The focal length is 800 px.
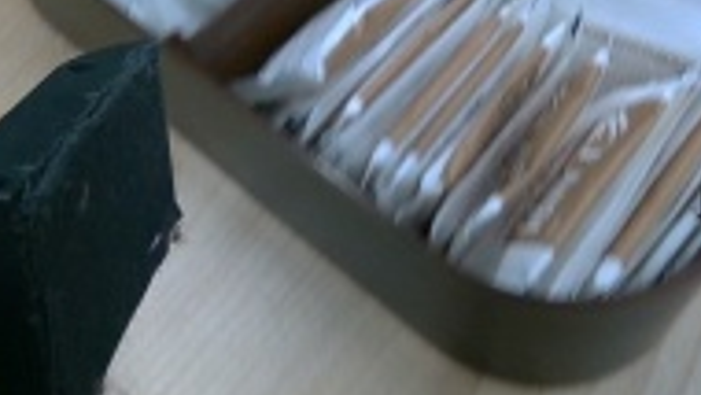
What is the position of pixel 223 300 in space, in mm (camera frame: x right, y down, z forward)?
(-34, 27, 219)

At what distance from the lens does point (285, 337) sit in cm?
21.3

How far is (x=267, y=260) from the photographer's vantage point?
223 mm

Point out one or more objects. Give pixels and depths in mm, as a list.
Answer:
- brown-striped sachets (525,142): 175 mm

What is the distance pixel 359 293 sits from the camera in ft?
0.709

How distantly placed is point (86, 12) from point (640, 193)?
0.500ft

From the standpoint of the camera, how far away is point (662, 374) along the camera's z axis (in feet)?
0.652

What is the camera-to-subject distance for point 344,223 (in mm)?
186

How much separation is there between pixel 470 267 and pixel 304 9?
0.302ft

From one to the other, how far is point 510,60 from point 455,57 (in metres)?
0.013

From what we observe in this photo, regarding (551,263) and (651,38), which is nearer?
(551,263)

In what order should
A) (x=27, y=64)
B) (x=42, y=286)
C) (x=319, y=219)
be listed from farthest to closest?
(x=27, y=64) > (x=319, y=219) > (x=42, y=286)

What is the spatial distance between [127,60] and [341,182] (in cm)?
8.3

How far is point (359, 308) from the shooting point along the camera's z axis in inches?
8.45

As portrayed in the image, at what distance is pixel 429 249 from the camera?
0.161 m

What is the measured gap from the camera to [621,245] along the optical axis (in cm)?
15.9

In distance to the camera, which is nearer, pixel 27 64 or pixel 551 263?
pixel 551 263

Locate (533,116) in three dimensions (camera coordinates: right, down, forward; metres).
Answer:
(0.041, -0.018, 0.177)
